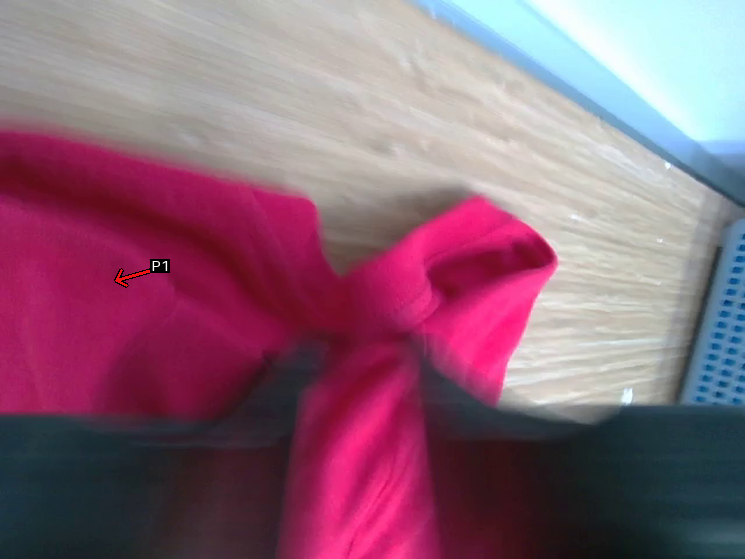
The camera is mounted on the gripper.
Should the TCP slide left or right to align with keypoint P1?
Left.

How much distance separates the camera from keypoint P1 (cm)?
11.4 cm.

